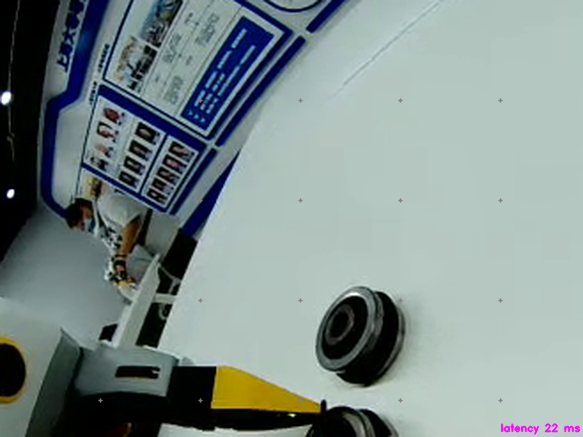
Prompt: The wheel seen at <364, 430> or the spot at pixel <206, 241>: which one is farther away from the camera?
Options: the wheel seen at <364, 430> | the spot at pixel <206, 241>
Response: the spot at pixel <206, 241>

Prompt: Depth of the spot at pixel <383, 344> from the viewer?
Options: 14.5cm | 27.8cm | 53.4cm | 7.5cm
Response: 14.5cm

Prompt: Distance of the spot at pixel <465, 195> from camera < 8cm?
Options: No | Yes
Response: No

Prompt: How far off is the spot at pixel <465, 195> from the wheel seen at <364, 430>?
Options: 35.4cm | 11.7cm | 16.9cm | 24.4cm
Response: 11.7cm

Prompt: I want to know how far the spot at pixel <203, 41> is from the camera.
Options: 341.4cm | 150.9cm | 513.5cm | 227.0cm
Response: 227.0cm

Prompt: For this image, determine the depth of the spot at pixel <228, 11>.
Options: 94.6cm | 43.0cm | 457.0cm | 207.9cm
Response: 207.9cm

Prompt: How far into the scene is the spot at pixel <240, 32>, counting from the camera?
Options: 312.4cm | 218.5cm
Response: 218.5cm

